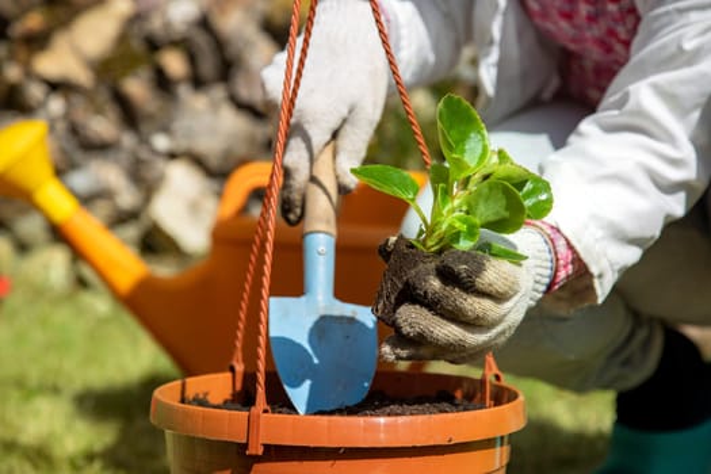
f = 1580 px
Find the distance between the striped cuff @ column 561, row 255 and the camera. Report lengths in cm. 119.3 centimeters
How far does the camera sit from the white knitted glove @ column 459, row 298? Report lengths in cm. 108.6 centimeters
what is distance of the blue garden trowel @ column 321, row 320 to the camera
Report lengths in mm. 1265 millimeters
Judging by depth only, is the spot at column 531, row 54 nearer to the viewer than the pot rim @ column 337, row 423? no
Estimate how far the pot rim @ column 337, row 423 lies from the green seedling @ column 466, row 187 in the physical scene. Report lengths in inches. 8.0 inches
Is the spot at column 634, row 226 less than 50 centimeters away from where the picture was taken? no
